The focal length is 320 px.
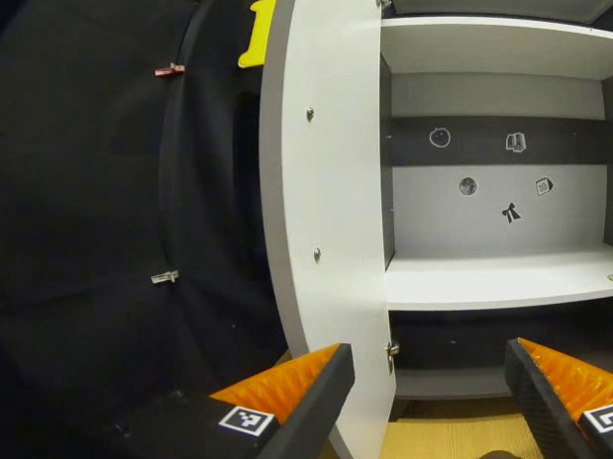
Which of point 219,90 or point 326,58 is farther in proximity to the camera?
point 219,90

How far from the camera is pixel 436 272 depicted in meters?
0.51

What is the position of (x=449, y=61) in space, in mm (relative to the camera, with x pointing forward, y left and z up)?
(478, -246, 366)

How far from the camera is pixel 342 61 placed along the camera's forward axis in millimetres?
233

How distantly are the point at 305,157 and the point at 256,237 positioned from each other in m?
0.85

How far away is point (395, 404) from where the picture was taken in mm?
509

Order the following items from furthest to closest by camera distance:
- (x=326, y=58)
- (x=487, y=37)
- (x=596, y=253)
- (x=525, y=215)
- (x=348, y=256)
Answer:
(x=525, y=215)
(x=596, y=253)
(x=487, y=37)
(x=348, y=256)
(x=326, y=58)

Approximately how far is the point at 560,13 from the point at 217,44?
41.12 inches

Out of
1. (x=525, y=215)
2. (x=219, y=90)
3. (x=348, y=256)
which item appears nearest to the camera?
(x=348, y=256)

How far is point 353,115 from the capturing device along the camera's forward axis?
27.6cm

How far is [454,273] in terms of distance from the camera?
0.49m

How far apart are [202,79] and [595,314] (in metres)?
1.36

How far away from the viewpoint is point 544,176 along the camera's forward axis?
1.716 ft

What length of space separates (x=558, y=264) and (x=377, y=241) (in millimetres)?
355

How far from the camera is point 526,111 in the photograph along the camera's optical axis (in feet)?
1.67

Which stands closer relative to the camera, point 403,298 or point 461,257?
point 403,298

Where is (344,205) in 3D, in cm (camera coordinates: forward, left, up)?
(26.0, -3.1, 2.3)

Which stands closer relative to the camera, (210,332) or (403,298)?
(403,298)

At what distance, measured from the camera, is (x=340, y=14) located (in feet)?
0.69

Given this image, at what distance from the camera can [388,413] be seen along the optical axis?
39.4cm

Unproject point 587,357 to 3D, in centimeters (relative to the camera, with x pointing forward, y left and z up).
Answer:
(35.7, -46.1, -29.3)

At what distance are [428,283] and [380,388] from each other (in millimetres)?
204

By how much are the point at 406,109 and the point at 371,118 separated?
13.23 inches
